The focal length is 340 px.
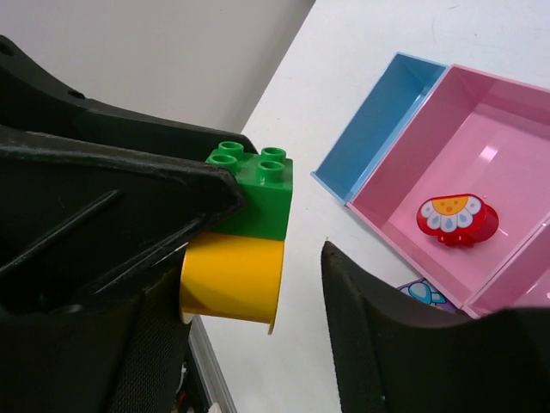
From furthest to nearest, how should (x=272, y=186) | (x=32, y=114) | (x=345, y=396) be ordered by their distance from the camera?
(x=32, y=114), (x=272, y=186), (x=345, y=396)

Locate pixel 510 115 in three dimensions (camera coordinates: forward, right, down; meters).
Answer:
(0.326, 0.230, -0.094)

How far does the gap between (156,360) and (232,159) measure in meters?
0.064

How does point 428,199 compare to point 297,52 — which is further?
point 297,52

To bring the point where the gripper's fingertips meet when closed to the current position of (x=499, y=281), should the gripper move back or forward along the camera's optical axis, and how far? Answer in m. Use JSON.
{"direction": "forward", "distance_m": 0.093}

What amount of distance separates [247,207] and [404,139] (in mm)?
278

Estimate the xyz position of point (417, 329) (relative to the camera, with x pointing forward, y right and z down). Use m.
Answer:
(0.044, 0.019, 0.016)

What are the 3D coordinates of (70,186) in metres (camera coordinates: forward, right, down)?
(0.098, -0.060, -0.007)

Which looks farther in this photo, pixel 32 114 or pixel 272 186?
pixel 32 114

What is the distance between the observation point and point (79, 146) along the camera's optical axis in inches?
3.78

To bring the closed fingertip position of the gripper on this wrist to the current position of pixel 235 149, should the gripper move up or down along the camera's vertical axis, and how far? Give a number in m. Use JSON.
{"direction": "up", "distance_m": 0.039}

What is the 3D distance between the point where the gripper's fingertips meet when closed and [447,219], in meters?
0.232

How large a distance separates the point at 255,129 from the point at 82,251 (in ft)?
2.009

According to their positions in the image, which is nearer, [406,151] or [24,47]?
[406,151]

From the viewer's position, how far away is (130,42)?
1.988 feet

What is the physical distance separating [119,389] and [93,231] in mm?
54

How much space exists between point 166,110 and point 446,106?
54.4 cm

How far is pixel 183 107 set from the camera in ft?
2.310

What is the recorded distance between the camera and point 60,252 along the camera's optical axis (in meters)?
0.108

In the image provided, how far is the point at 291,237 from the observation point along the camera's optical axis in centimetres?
51.6

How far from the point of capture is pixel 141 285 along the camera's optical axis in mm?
93

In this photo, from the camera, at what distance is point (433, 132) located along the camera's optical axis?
13.75 inches

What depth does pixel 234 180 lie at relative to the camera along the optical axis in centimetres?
10.2

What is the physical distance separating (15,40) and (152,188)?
640 mm

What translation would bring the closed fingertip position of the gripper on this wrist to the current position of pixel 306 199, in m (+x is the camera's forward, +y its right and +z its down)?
(0.367, 0.054, -0.035)

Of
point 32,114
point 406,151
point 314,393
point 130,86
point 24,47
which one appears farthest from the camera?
point 130,86

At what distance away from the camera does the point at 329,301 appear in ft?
0.344
